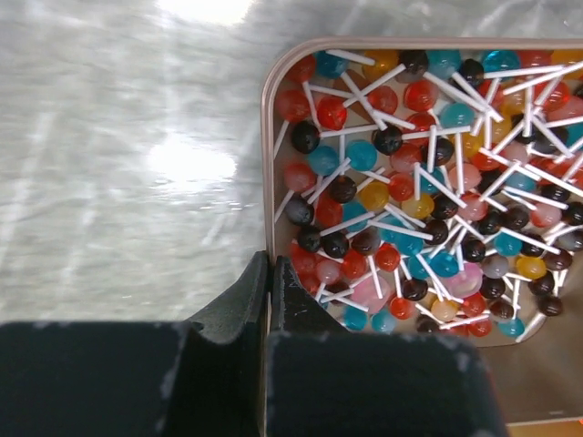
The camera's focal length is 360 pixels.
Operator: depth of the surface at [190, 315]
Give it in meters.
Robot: roughly 0.234 meters
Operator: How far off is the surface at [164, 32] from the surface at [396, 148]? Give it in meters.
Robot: roughly 0.119 meters
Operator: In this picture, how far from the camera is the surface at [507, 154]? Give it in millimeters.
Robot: roughly 177 millimeters
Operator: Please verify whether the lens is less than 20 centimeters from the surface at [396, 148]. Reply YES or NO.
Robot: YES
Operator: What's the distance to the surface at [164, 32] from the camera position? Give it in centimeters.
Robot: roughly 15.9 centimeters
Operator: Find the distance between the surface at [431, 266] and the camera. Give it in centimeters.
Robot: roughly 19.6 centimeters
